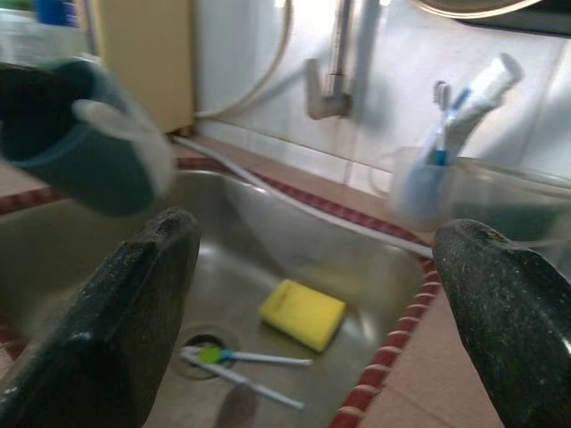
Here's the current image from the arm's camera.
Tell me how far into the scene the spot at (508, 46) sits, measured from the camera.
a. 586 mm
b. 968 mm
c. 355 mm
c
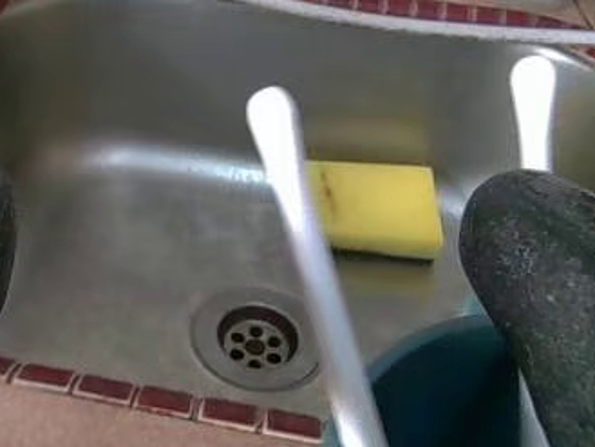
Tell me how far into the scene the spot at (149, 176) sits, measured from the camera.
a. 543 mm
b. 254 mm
a
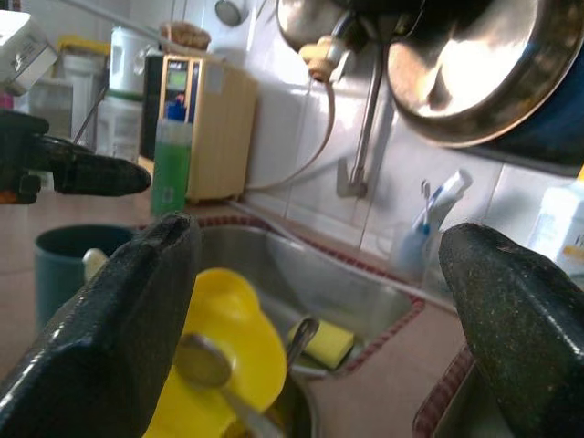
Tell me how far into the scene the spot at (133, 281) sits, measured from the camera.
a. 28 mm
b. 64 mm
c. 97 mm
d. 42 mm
b
